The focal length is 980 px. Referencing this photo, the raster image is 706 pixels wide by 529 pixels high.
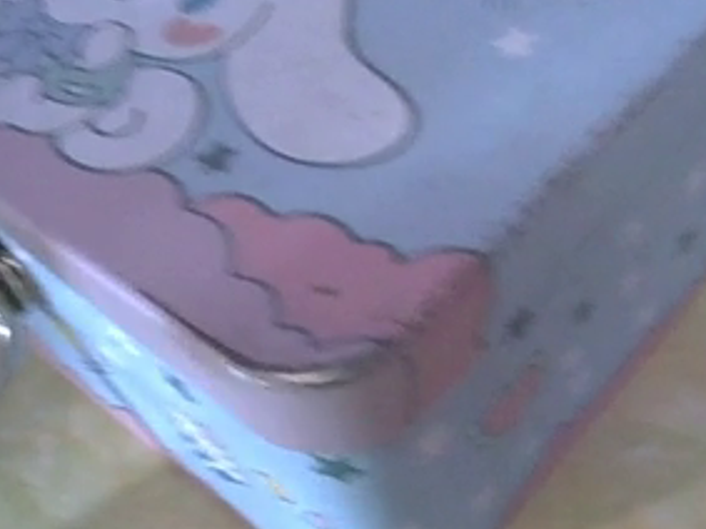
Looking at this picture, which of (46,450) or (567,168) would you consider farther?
(46,450)

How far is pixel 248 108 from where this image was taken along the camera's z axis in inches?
5.21

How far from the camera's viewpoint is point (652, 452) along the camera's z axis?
0.559 ft

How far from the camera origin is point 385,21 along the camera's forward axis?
0.457ft

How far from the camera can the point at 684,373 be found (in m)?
0.18

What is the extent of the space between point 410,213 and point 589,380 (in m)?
0.06

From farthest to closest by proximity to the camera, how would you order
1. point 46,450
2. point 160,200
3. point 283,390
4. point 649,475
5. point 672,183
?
1. point 46,450
2. point 649,475
3. point 672,183
4. point 160,200
5. point 283,390

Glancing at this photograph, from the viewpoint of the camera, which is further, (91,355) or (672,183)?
(91,355)

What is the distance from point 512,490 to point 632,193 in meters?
0.05

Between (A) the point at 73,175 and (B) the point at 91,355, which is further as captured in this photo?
(B) the point at 91,355

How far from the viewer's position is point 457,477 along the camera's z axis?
0.445 ft

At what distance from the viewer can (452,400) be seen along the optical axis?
0.12 meters

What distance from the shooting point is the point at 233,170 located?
0.409 feet

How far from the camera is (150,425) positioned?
17.6 cm

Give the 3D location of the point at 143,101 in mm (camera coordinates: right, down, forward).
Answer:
(-29, -22, 137)

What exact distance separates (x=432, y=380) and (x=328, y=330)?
14 millimetres

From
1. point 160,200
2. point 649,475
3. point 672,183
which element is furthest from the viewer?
point 649,475

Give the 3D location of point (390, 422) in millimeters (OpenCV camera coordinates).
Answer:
(4, 18, 109)

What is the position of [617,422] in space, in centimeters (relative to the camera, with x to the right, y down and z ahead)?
(4.8, 2.9, 17.6)

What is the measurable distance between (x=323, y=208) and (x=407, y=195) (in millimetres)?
10

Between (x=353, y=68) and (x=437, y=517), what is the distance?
0.06m

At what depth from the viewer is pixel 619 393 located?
179 millimetres

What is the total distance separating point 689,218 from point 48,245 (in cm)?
10.2
